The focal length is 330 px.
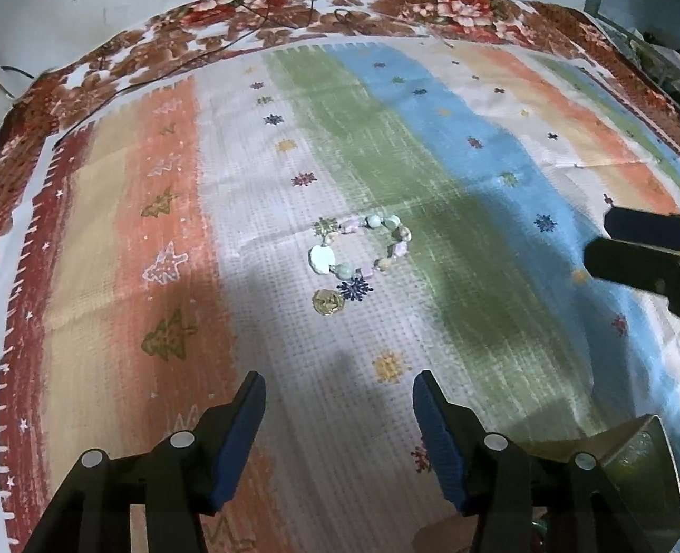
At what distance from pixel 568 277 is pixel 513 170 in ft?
0.427

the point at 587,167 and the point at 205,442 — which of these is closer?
the point at 205,442

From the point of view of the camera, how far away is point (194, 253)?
23.6cm

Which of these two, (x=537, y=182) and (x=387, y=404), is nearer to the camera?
(x=387, y=404)

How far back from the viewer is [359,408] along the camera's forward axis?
0.176 meters

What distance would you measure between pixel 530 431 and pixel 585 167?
13.47 inches

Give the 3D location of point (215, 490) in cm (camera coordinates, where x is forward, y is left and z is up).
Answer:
(5.9, 2.9, -4.9)

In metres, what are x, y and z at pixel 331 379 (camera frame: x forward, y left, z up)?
(0.186, 0.005, -0.061)

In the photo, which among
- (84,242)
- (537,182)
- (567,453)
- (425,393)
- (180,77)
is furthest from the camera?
(180,77)

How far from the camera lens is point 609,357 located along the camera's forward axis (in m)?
0.184

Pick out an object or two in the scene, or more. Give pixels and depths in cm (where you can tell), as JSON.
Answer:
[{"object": "open jewelry box", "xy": [650, 458]}, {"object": "pale bead bracelet", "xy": [360, 255]}, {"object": "striped cloth", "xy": [228, 215], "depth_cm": 25.7}]

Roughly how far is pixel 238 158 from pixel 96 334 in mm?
209

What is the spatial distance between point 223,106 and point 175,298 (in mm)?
279

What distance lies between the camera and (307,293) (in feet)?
0.715

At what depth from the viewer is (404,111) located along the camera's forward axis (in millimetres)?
346

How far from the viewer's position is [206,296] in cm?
21.6

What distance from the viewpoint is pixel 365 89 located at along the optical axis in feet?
1.239

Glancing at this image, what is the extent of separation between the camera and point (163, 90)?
1.342 ft
